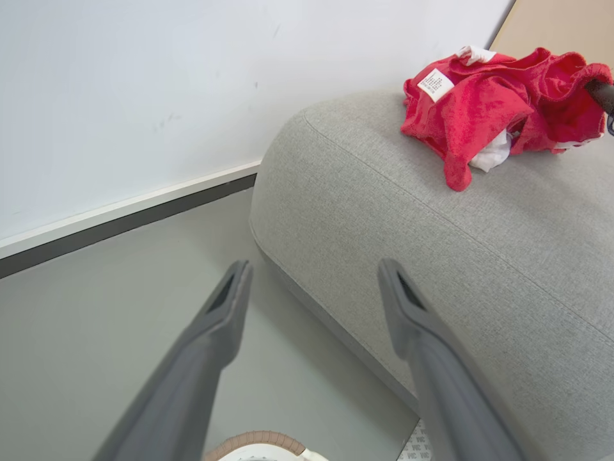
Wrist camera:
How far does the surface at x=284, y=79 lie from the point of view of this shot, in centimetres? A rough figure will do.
Roughly 67 cm
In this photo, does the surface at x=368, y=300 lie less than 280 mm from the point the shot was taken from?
No
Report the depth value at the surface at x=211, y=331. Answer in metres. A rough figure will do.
Roughly 0.08 m
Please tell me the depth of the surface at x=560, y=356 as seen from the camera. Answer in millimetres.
Roughly 280 mm
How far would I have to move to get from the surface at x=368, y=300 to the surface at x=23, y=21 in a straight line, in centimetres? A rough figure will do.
Roughly 51 cm
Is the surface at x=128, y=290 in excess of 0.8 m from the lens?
No
